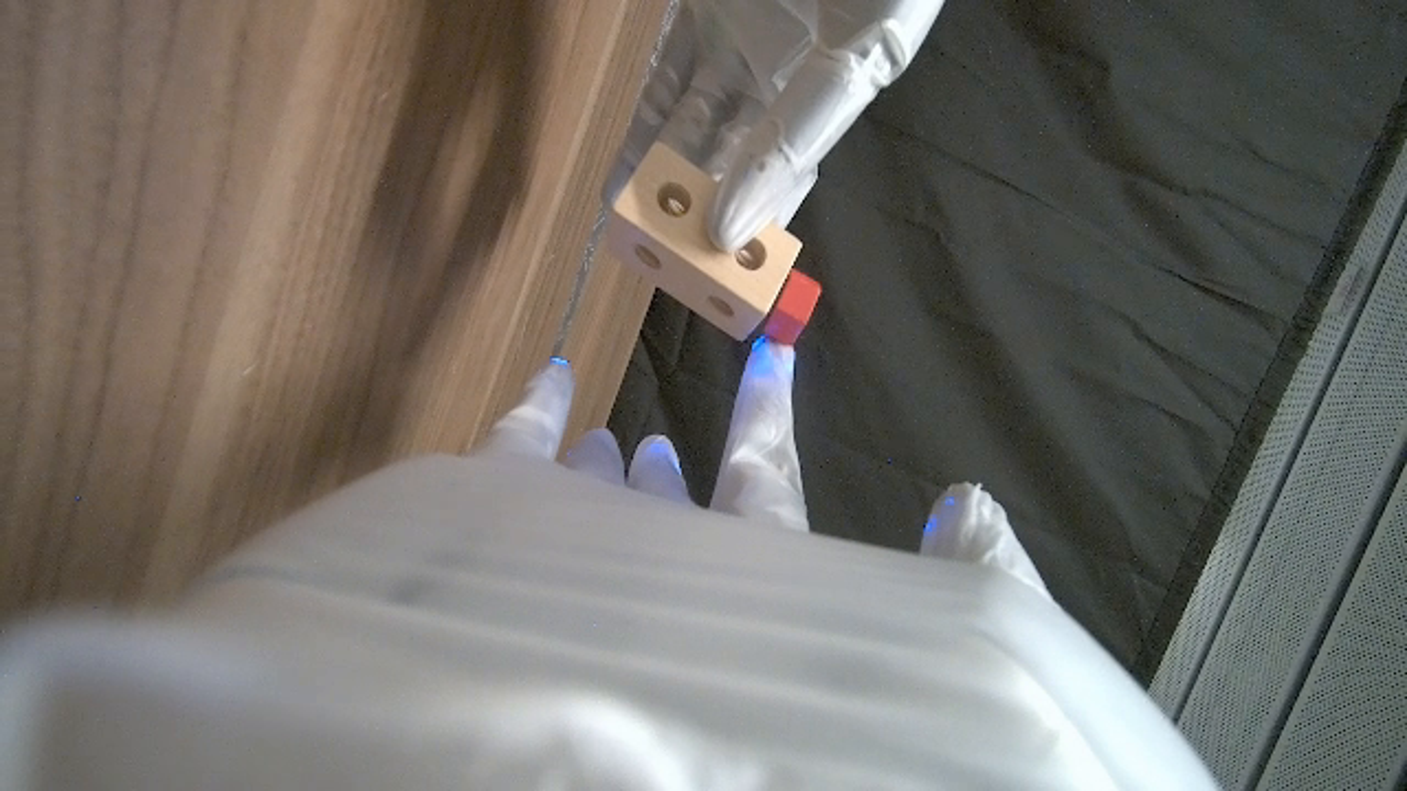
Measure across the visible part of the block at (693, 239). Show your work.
Physical span ≈ 6.0 cm
Edges: (622, 189), (775, 296)
Span in pixels = √((775 − 622)² + (296 − 189)²) = 187 px
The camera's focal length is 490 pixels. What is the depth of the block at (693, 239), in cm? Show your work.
Distance = focal length × physical span ÷ span in pixels = 490 × 6.0 ÷ 187 = 15.7 cm
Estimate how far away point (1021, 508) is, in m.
0.666
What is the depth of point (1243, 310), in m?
0.643
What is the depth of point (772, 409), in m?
0.132
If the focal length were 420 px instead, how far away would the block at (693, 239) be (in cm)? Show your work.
Distance = focal length × physical span ÷ span in pixels = 420 × 6.0 ÷ 187 = 13.5 cm
